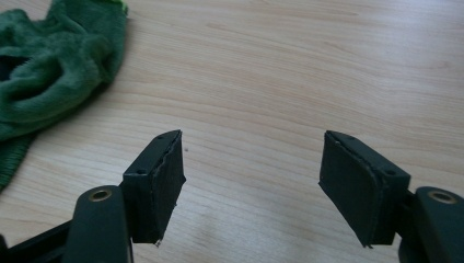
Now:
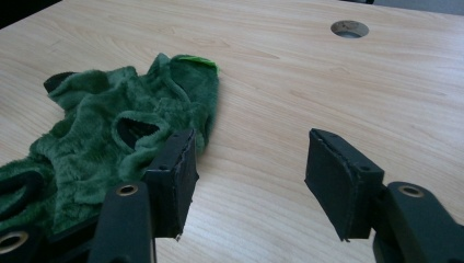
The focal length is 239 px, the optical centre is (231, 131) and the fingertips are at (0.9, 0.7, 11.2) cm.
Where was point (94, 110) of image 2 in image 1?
out of view
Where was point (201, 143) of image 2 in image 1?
[97, 77]
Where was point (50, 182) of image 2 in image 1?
out of view
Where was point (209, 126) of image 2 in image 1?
[113, 61]
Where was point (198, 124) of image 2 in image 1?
[90, 50]
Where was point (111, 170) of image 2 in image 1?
out of view
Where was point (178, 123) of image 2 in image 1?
[67, 53]
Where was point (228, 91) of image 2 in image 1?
[140, 30]
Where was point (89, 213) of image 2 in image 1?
out of view
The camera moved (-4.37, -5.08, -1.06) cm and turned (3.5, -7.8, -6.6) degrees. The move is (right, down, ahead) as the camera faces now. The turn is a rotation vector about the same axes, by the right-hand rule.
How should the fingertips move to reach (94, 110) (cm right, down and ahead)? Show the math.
Same point in image 1: out of view, so can't triangulate
Depth by eye ≈ 22.0 cm
Right of the camera = (x − centre x) × depth / focal length = (94 − 231) × 22.0 / 239 = -12.6 cm
Down from the camera = (y − centre y) × depth / focal length = (110 − 131) × 22.0 / 239 = -1.9 cm
Offset = (right, down, depth) − fingertips = (-12.6, -1.9, 22.0) − (0.9, 0.7, 11.2) = (-13.5, -2.6, 10.8) cm
Between the fingers? no
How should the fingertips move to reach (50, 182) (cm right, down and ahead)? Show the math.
Same point in image 1: out of view, so can't triangulate
Depth by eye ≈ 18.8 cm
Right of the camera ≈ -14.4 cm
Down from the camera ≈ 4.1 cm
Offset = (right, down, depth) − fingertips = (-14.4, 4.1, 18.8) − (0.9, 0.7, 11.2) = (-15.3, 3.4, 7.6) cm
Between the fingers? no
